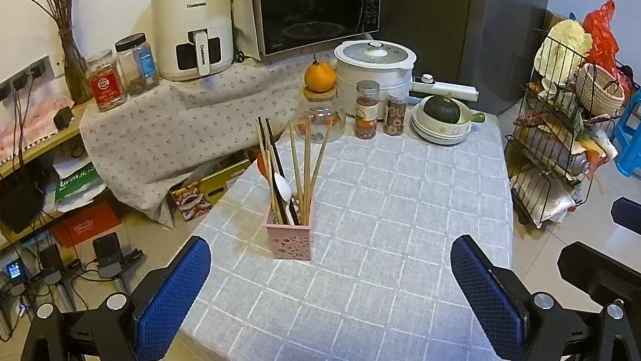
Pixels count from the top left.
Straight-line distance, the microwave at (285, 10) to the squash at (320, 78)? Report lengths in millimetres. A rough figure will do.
About 250 millimeters
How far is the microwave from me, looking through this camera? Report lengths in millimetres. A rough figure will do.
About 751 millimeters
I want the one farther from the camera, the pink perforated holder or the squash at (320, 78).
The squash
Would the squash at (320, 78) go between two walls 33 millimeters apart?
No
